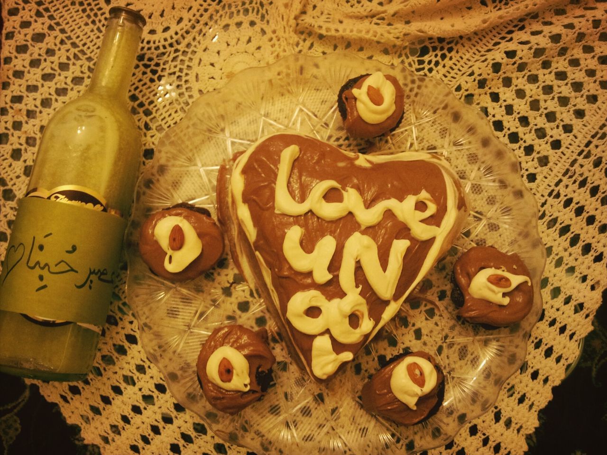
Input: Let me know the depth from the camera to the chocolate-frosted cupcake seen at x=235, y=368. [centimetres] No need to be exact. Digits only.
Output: 41
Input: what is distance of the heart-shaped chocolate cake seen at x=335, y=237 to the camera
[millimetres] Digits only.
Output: 403
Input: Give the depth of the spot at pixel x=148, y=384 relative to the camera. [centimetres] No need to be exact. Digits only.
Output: 46
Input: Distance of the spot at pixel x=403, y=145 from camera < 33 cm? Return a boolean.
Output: false
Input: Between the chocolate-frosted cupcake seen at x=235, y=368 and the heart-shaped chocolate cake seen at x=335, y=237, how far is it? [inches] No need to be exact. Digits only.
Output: 5
